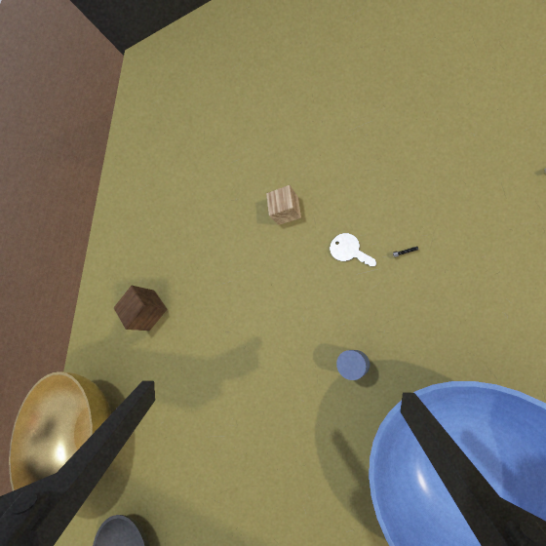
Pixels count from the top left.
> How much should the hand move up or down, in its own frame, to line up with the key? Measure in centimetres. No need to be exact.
Up 4 centimeters.
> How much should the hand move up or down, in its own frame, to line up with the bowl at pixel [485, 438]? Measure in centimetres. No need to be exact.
Down 8 centimeters.
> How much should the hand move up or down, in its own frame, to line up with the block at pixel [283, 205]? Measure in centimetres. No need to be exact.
Up 9 centimeters.
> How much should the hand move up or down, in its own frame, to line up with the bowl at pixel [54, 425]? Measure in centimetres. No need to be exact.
Down 19 centimeters.
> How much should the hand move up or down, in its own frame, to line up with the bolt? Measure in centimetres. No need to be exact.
Up 4 centimeters.
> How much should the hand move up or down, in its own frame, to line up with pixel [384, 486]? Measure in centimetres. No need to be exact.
Down 11 centimeters.
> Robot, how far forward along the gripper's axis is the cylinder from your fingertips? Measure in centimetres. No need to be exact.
Approximately 10 centimeters.
